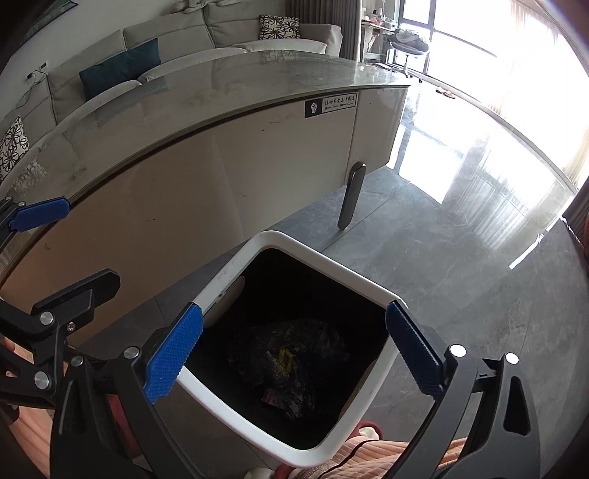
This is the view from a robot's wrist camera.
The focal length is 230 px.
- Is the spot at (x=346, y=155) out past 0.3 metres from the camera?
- yes
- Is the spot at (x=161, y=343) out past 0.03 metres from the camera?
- yes
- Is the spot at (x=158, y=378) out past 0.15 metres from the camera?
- no
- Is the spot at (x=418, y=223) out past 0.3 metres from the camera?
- yes
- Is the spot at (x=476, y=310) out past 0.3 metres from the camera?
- yes
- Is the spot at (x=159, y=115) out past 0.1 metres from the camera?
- yes
